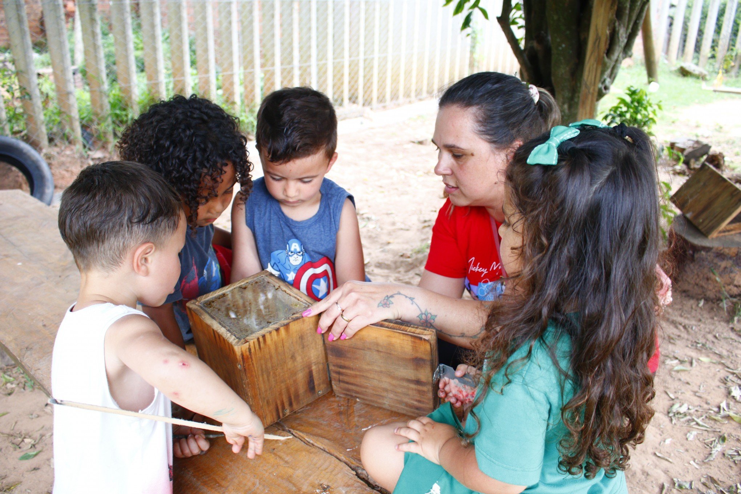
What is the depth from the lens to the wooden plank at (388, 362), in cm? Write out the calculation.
Edges: (328, 364), (437, 364)
Real span across the line of sight ≈ 30.8 cm
Span in the image = 437 − 328 = 109 px
Focal length ≈ 540 px
Depth = focal length × real span / span in the image = 540 × 30.8 / 109 = 152.6 cm
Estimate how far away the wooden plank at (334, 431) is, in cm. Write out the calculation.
Edges: (274, 423), (372, 481)
Real span across the line of sight ≈ 32.5 cm
Span in the image = √((372 − 274)² + (481 − 423)²) = 114 px
Depth = focal length × real span / span in the image = 540 × 32.5 / 114 = 153.9 cm
